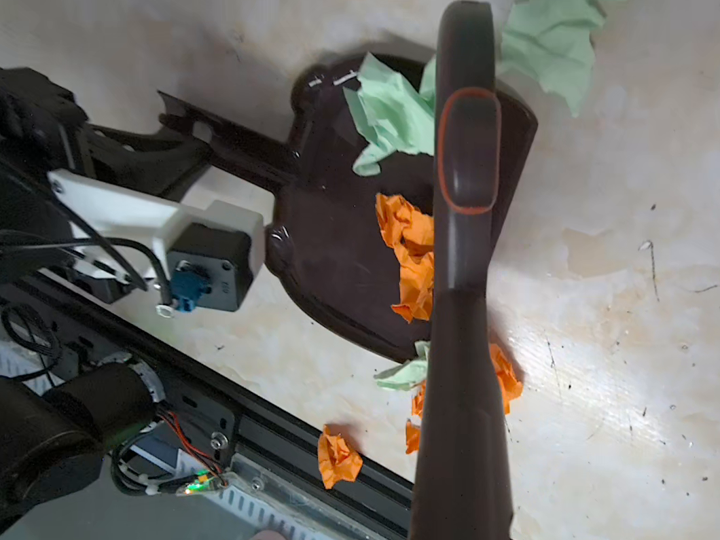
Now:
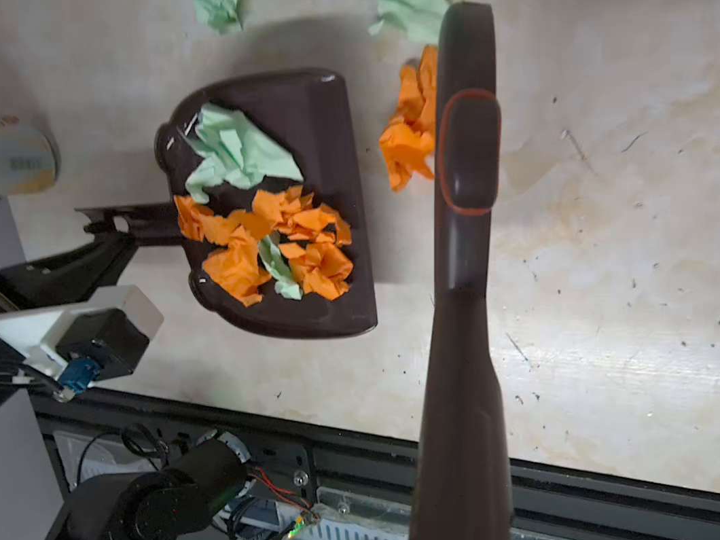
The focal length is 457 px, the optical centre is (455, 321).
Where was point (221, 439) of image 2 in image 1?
[135, 369]
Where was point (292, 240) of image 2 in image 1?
moved
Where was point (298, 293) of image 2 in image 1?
moved
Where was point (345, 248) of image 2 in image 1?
moved
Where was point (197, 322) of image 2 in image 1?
hidden
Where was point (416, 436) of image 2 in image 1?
[364, 450]
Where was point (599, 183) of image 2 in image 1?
[657, 309]
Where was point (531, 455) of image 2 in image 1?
hidden
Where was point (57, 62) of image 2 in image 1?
out of view
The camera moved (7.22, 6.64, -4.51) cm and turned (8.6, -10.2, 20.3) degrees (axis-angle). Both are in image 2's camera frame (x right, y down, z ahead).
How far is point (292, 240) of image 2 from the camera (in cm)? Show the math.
Same point in image 1: it moved, so can't triangulate
Estimated depth: about 31.2 cm
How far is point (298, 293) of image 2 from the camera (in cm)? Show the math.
Same point in image 1: it moved, so can't triangulate
Estimated depth: about 32.3 cm
